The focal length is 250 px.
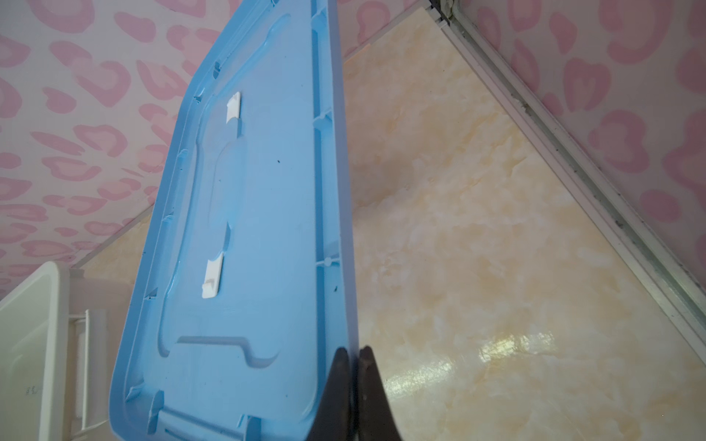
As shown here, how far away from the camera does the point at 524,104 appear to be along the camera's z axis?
1.056 feet

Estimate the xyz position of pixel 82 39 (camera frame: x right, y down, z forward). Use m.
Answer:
(-0.318, -0.202, 0.292)

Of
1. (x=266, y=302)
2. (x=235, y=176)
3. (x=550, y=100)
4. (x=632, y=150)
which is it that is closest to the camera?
(x=266, y=302)

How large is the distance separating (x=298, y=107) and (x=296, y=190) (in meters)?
0.05

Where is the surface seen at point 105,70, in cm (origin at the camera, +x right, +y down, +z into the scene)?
(-32.2, -18.6, 32.2)

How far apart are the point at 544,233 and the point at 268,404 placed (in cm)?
27.1

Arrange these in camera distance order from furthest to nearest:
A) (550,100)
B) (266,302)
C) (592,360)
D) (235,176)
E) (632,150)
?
(550,100) → (632,150) → (592,360) → (235,176) → (266,302)

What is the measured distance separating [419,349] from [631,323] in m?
0.18

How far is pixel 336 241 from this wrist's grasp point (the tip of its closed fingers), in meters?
0.04

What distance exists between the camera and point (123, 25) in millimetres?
294

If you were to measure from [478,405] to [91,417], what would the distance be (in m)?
0.34

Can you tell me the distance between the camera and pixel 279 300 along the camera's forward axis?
0.410ft

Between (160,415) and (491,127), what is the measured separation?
1.260 feet

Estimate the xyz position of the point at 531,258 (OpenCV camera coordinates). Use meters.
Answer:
(0.178, 0.034, 0.243)

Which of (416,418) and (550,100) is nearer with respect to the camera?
(416,418)

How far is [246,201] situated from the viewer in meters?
0.17

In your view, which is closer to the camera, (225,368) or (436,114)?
(225,368)

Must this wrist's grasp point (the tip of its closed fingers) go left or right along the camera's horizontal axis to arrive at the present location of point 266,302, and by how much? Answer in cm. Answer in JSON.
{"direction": "left", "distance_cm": 4.4}

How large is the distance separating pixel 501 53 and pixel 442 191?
221 mm

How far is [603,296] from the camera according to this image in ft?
0.71

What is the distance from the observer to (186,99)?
0.28m

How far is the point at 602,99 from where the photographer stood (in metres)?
0.24

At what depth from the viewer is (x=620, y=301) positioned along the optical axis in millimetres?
213

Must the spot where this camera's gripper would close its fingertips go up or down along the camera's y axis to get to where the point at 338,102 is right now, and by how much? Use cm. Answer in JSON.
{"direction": "up", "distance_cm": 10.6}

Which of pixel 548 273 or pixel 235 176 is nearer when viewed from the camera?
pixel 235 176

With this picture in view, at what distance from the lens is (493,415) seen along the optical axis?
0.23 m

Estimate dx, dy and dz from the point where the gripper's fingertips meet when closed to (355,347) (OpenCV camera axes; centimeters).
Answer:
(0.2, -0.8, -0.5)
